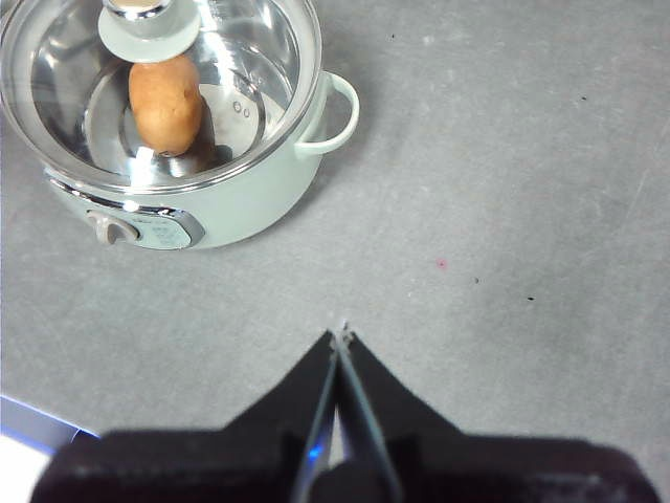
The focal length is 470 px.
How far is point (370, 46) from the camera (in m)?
0.541
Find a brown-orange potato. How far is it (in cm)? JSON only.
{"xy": [165, 102], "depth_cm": 38.2}
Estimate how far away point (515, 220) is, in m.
0.482
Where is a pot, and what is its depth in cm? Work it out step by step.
Pixel: (247, 199)
Edges: (10, 125), (356, 125)
Span in the image = 356 − 10 = 346 px
True span ≈ 24.6 cm
Distance from the camera = focal length × true span ÷ span in the image = 470 × 24.6 ÷ 346 = 33.4 cm
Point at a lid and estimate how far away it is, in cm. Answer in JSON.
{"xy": [247, 47], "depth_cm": 44.8}
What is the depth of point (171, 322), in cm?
43.4
